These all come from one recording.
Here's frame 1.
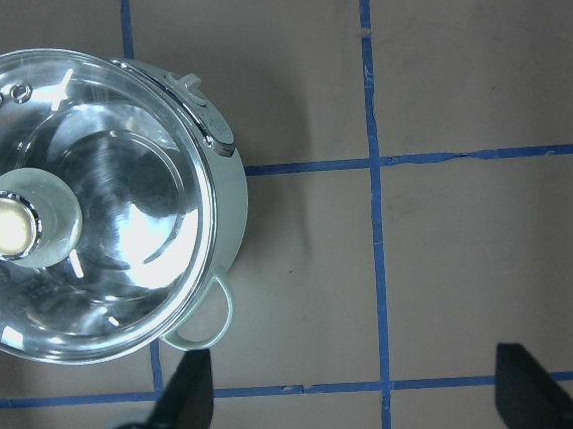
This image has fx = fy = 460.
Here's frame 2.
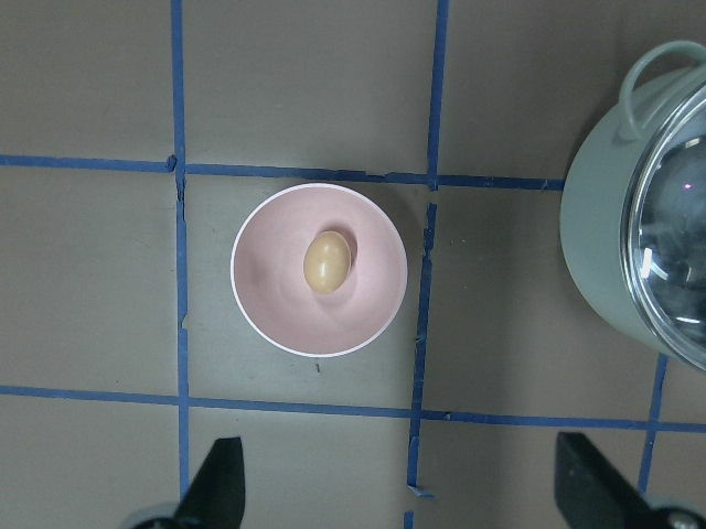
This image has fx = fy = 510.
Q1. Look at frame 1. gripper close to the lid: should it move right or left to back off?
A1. right

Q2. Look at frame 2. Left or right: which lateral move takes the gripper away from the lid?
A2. left

